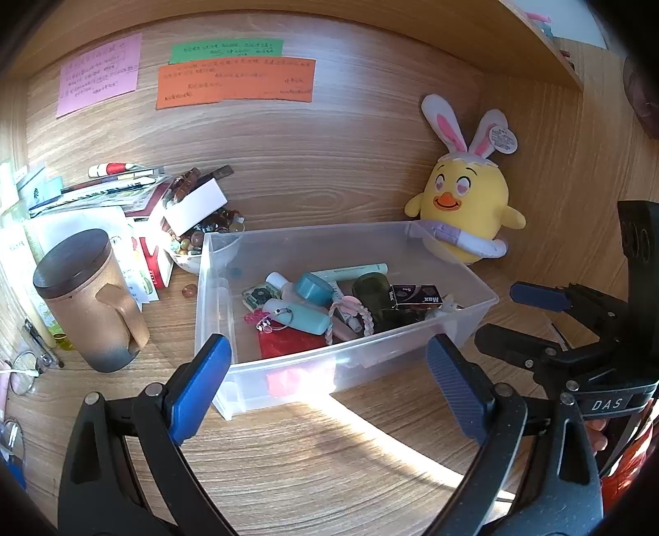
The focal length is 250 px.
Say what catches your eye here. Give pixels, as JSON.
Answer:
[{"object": "clear plastic bin", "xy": [231, 305]}]

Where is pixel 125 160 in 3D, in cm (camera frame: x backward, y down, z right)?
(-23.6, -14.3, -27.5)

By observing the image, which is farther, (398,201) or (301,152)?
(398,201)

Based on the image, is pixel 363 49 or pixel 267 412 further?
pixel 363 49

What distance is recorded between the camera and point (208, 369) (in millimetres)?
86

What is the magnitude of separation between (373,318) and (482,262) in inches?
12.00

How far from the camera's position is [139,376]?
0.564 ft

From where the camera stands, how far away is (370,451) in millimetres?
154

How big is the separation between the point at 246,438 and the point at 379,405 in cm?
11.2

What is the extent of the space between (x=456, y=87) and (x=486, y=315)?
1.263ft

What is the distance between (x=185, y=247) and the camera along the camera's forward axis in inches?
10.12

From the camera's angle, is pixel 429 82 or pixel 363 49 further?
pixel 429 82

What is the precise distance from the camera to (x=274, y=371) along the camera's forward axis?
0.459ft

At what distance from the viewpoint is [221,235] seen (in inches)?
9.55

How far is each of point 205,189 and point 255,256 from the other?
95 mm

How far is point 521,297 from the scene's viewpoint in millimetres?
172

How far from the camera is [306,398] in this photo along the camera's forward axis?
0.189m

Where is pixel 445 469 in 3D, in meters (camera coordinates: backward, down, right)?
(-0.136, 0.161, 0.093)
